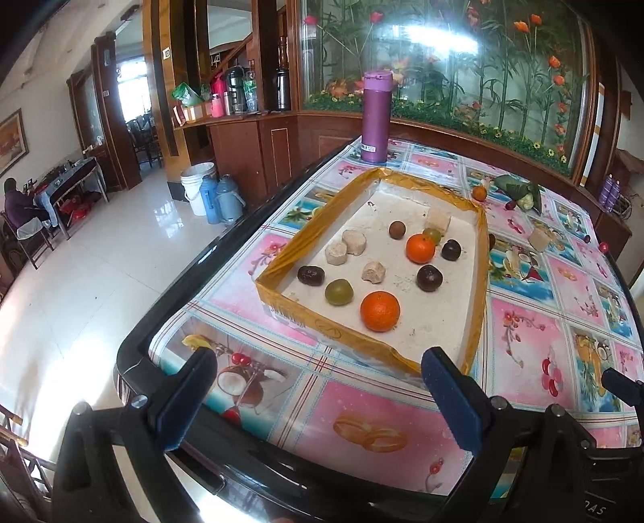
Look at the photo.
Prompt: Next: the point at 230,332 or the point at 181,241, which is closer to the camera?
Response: The point at 230,332.

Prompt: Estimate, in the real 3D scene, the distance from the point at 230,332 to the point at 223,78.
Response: 194 cm.

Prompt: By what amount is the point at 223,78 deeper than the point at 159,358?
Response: 109 cm.

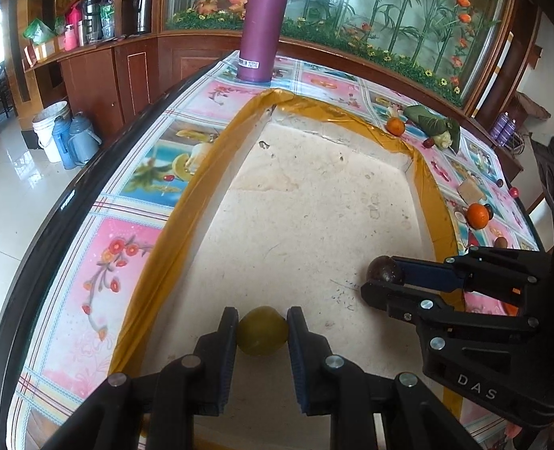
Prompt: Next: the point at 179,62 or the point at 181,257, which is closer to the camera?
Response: The point at 181,257.

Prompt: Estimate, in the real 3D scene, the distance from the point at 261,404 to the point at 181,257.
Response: 9 cm.

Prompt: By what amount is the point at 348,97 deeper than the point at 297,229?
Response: 24 cm.

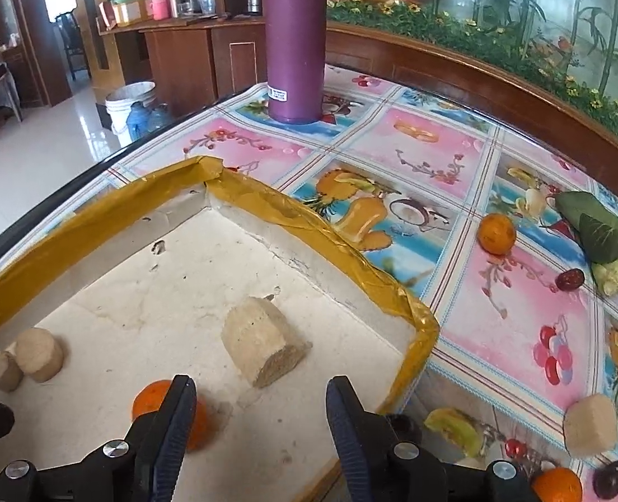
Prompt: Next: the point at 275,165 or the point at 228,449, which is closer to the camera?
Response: The point at 228,449.

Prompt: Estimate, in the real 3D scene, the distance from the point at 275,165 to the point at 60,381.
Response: 24 cm.

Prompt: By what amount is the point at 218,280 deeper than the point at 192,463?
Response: 7 cm.

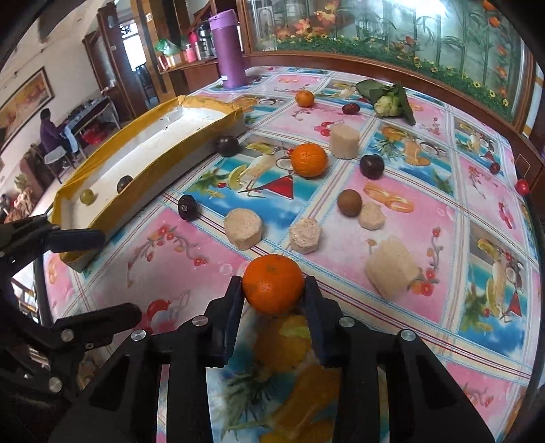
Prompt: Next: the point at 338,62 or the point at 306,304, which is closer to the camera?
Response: The point at 306,304.

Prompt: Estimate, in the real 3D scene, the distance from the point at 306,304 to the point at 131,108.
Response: 413 cm.

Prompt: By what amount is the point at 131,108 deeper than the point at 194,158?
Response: 240 cm.

